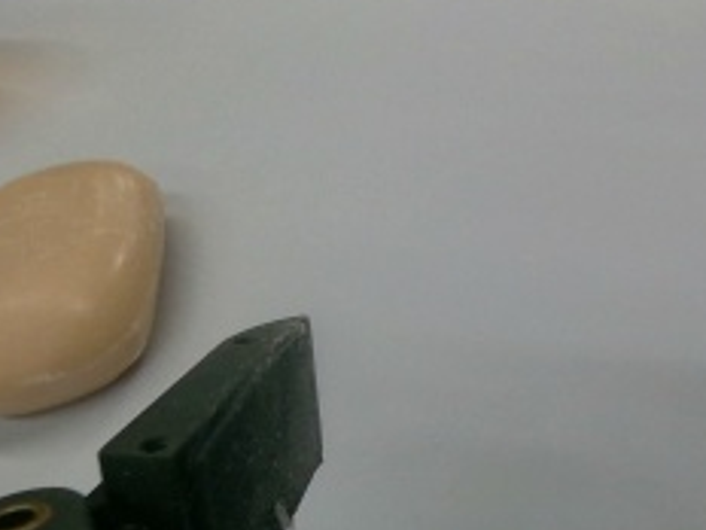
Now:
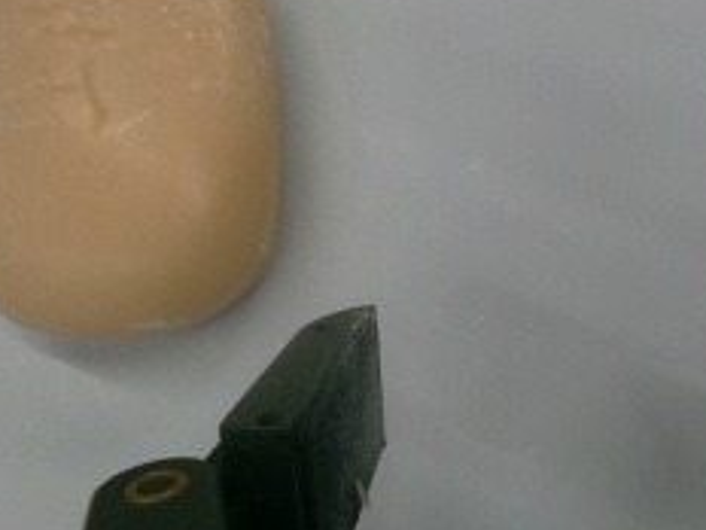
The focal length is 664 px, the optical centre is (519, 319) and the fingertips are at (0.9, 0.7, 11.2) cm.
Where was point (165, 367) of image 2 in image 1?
[53, 436]
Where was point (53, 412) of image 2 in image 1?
out of view
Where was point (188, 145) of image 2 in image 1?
[86, 262]
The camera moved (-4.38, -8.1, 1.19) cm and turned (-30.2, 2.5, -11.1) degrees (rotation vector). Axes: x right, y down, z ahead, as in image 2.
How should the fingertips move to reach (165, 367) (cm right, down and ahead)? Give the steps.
In image 1: (53, 436)
Lens distortion: small
With the camera's turn undone = (53, 436) rotated by (30.2, -2.5, 11.1) degrees = (-16, -37)
Parallax in y = -37 − 367 = -404 px
Pixels from centre = -37 − 319 = -356 px
Depth = (focal length × move down − pixels from centre × move ahead) / parallax = (664 × (-8.1) − (-356) × 1.19) / (-404) = (-5378.4 − (-423.64)) / (-404) = -4954.76 / (-404) = 12.3 cm
Right of the camera = (x − centre x) × depth / focal length = (165 − 519) × 12.3 / 664 = -6.6 cm
Down from the camera = (y − centre y) × depth / focal length = (367 − 319) × 12.3 / 664 = 0.9 cm
Offset = (right, down, depth) − fingertips = (-6.6, 0.9, 12.3) − (0.9, 0.7, 11.2) = (-7.5, 0.2, 1.1) cm
If I closed now, would that point be between the fingertips? no
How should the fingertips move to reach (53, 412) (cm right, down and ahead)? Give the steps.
In image 1: out of view, so can't triangulate
Estimated depth ≈ 12.1 cm
Right of the camera = (x − centre x) × depth / focal length = (53 − 519) × 12.1 / 664 = -8.5 cm
Down from the camera = (y − centre y) × depth / focal length = (412 − 319) × 12.1 / 664 = 1.7 cm
Offset = (right, down, depth) − fingertips = (-8.5, 1.7, 12.1) − (0.9, 0.7, 11.2) = (-9.4, 1.0, 0.9) cm
If I closed now, would that point be between the fingertips? no
